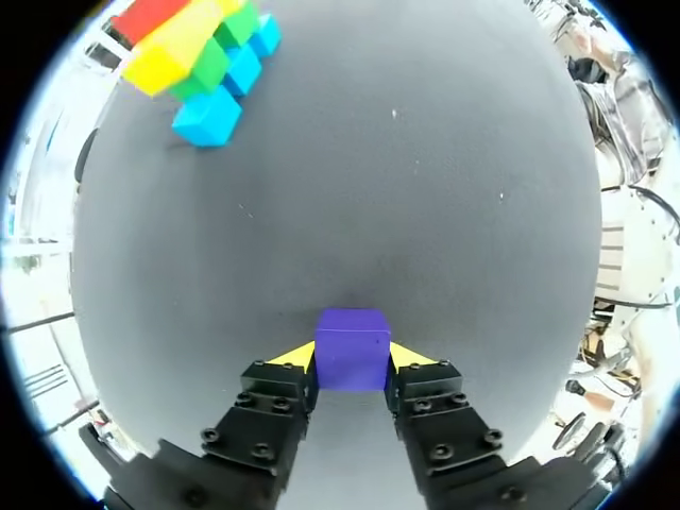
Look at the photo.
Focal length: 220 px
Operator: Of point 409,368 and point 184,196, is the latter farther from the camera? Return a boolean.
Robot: true
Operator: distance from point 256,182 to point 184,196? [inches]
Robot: 2.4
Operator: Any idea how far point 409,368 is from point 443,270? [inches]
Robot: 2.2
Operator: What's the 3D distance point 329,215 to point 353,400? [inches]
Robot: 4.4
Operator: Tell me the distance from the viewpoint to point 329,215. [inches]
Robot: 4.5
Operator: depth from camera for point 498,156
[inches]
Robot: 4.3
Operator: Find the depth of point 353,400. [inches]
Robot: 4.7
